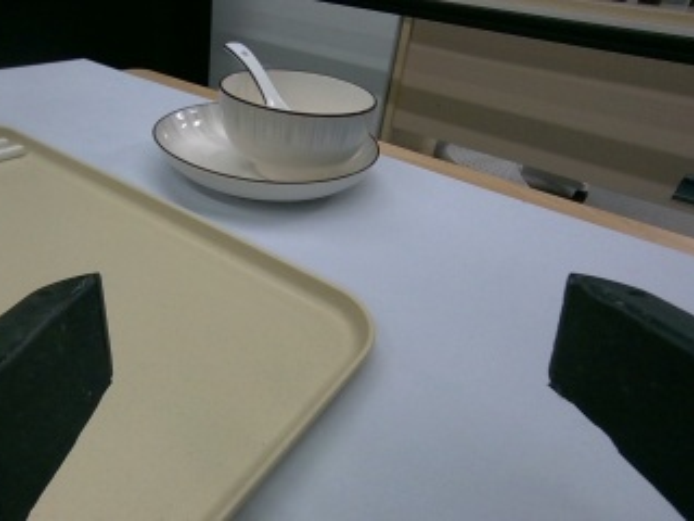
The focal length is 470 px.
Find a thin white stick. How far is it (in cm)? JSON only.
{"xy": [9, 153], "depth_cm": 36.0}
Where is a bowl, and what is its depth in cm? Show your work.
Location: (309, 135)
Opposite edges: (222, 118), (371, 118)
Apparent size = 371 - 222 = 149 px
Physical size ≈ 10.3 cm
Depth = focal length * physical size / apparent size = 470 * 10.3 / 149 = 32.5 cm
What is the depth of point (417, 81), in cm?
137.4
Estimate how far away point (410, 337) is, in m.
0.237
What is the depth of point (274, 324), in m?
0.232
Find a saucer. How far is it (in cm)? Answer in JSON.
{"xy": [191, 137], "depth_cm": 39.5}
